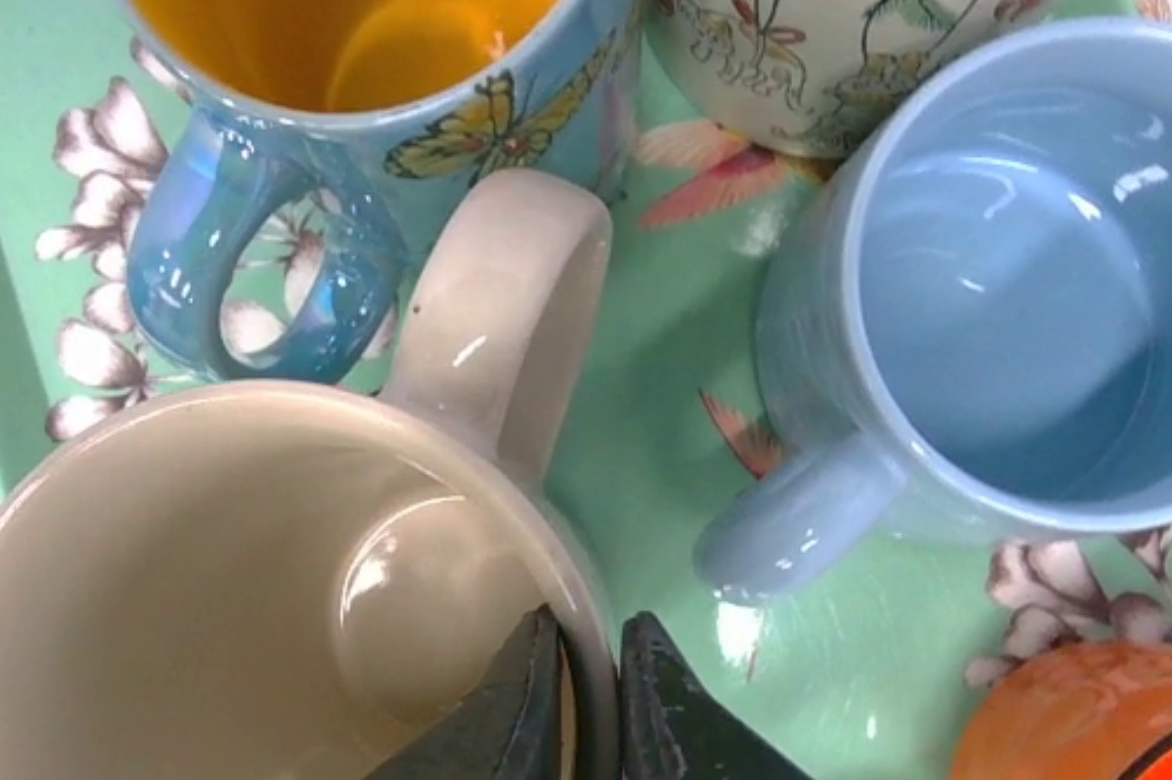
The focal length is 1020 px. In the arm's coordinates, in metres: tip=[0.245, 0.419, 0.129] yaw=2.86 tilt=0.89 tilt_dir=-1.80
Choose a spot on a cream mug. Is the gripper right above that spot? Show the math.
Cream mug: pixel (804, 24)
Where the gripper would land: (625, 584)
Offset right in the picture ≈ 0.037 m
Offset up in the picture ≈ 0.110 m
Picture right, in the arm's axes = (cos(yaw), sin(yaw)) = (cos(2.86), sin(2.86)) = (-0.961, 0.278)
Picture up, in the arm's axes = (-sin(yaw), cos(yaw)) = (-0.278, -0.961)
Move = offset right * picture right + offset up * picture up = 0.037 * (-0.961, 0.278) + 0.110 * (-0.278, -0.961) = (-0.066, -0.095) m
Goal = tip + move = (0.245, 0.419) + (-0.066, -0.095) = (0.179, 0.324) m
Distance to move = sqrt((-0.066)^2 + (-0.095)^2) = 0.116 m
Lined up (within 0.02 m)? 0.116 >= 0.02, so no
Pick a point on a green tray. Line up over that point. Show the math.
Green tray: pixel (853, 670)
Where the gripper would land: (625, 584)
Offset right in the picture ≈ 0.060 m
Offset up in the picture ≈ -0.022 m
Picture right, in the arm's axes = (cos(yaw), sin(yaw)) = (cos(2.86), sin(2.86)) = (-0.961, 0.278)
Picture up, in the arm's axes = (-sin(yaw), cos(yaw)) = (-0.278, -0.961)
Move = offset right * picture right + offset up * picture up = 0.060 * (-0.961, 0.278) + (-0.022) * (-0.278, -0.961) = (-0.052, 0.038) m
Goal = tip + move = (0.245, 0.419) + (-0.052, 0.038) = (0.193, 0.457) m
Distance to move = sqrt((-0.052)^2 + 0.038^2) = 0.064 m
Already lined up (within 0.02 m)? 0.064 >= 0.02, so no
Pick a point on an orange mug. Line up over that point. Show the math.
Orange mug: pixel (1137, 724)
Where the gripper would land: (625, 584)
Offset right in the picture ≈ 0.097 m
Offset up in the picture ≈ -0.021 m
Picture right, in the arm's axes = (cos(yaw), sin(yaw)) = (cos(2.86), sin(2.86)) = (-0.961, 0.278)
Picture up, in the arm's axes = (-sin(yaw), cos(yaw)) = (-0.278, -0.961)
Move = offset right * picture right + offset up * picture up = 0.097 * (-0.961, 0.278) + (-0.021) * (-0.278, -0.961) = (-0.087, 0.047) m
Goal = tip + move = (0.245, 0.419) + (-0.087, 0.047) = (0.158, 0.466) m
Distance to move = sqrt((-0.087)^2 + 0.047^2) = 0.099 m
Already lined up (within 0.02 m)? 0.099 >= 0.02, so no
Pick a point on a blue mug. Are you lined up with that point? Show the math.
Blue mug: pixel (384, 165)
Where the gripper would land: (625, 584)
Offset right in the picture ≈ -0.034 m
Offset up in the picture ≈ 0.074 m
Picture right, in the arm's axes = (cos(yaw), sin(yaw)) = (cos(2.86), sin(2.86)) = (-0.961, 0.278)
Picture up, in the arm's axes = (-sin(yaw), cos(yaw)) = (-0.278, -0.961)
Move = offset right * picture right + offset up * picture up = -0.034 * (-0.961, 0.278) + 0.074 * (-0.278, -0.961) = (0.012, -0.081) m
Goal = tip + move = (0.245, 0.419) + (0.012, -0.081) = (0.257, 0.338) m
Distance to move = sqrt(0.012^2 + (-0.081)^2) = 0.082 m
Lined up (within 0.02 m)? 0.082 >= 0.02, so no
